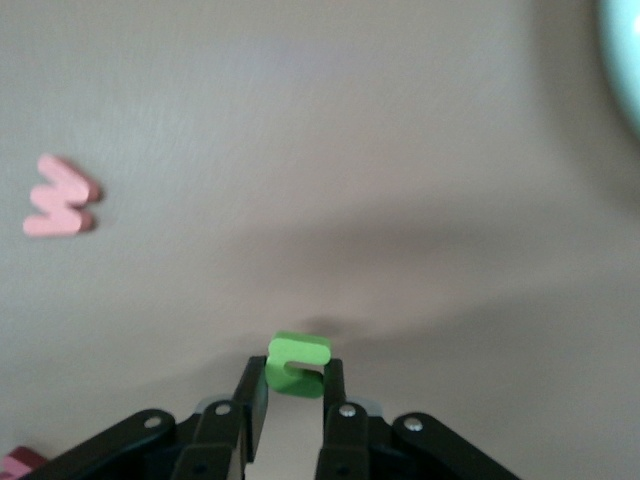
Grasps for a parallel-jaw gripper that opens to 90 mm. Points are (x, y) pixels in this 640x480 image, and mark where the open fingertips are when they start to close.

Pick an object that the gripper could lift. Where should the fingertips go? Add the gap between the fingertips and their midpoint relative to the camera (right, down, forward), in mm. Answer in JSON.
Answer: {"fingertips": [[14, 183], [116, 218]], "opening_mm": 47, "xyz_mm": [-116, -18, 174]}

